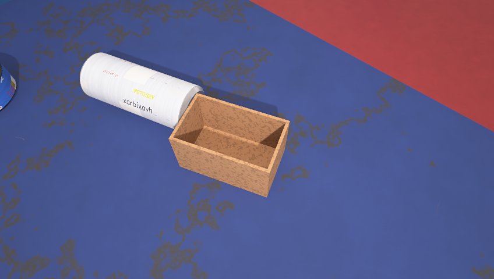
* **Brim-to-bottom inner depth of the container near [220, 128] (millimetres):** 52
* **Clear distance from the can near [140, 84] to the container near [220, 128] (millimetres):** 4
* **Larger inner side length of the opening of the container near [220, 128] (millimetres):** 91
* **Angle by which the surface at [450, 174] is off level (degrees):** 0
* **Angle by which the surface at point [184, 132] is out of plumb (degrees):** 0
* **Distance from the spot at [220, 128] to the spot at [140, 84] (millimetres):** 95
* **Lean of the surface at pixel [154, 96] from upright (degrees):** 56
